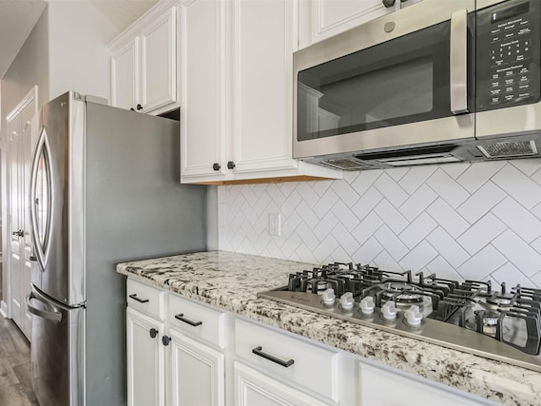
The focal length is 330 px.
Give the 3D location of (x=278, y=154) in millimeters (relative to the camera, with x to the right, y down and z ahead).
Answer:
(34, -209, 1428)

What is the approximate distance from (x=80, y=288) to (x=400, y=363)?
154 centimetres

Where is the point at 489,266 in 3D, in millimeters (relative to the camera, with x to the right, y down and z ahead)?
(780, 227, 1153)

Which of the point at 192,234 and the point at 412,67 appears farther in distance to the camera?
the point at 192,234

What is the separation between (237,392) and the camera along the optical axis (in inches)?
44.2

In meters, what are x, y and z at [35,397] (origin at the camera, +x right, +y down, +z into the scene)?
(-1.52, 1.26, 2.20)

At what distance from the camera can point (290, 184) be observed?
1.80 meters

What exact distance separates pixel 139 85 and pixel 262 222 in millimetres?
1283

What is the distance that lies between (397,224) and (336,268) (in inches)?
12.6

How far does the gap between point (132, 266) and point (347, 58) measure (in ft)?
4.46

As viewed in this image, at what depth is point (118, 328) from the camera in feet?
5.88

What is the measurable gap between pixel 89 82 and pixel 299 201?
1.93 metres

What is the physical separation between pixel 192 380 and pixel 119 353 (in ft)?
2.28

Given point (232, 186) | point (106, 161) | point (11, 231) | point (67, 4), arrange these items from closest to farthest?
1. point (106, 161)
2. point (232, 186)
3. point (67, 4)
4. point (11, 231)

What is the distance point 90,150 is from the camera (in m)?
1.70

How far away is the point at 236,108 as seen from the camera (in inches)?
63.5

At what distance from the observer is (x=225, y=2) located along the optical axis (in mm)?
1673

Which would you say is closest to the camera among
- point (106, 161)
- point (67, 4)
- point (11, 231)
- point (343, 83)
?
point (343, 83)

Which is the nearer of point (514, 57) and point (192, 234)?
point (514, 57)

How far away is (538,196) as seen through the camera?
1.06 metres

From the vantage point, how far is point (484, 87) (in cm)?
85

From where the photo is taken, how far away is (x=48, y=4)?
95.9 inches
